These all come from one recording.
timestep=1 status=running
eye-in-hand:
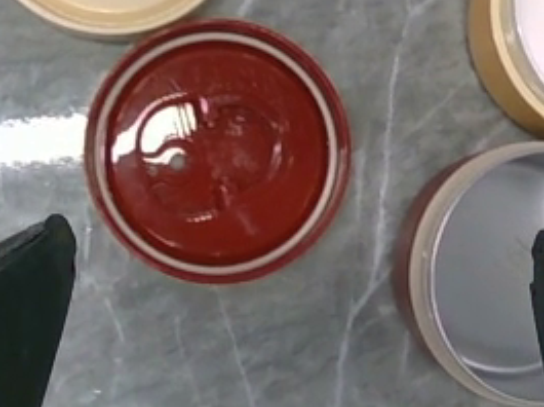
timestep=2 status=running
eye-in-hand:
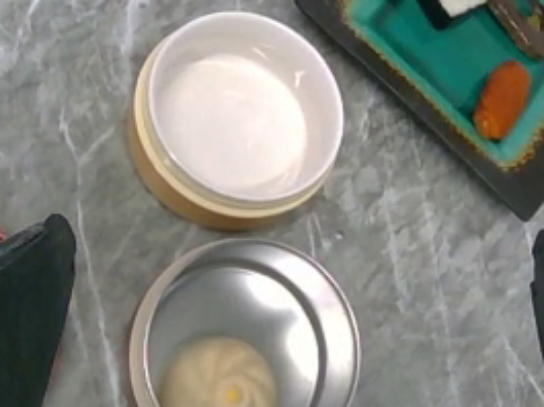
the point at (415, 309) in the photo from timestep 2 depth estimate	0.49 m
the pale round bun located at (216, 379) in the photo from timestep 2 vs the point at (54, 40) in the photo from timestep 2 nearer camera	the pale round bun located at (216, 379) in the photo from timestep 2
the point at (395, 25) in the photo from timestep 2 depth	0.53 m
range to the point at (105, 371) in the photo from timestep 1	0.37 m
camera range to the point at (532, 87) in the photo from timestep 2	0.56 m
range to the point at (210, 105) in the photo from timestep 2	0.47 m
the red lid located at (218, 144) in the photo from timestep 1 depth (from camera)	0.37 m
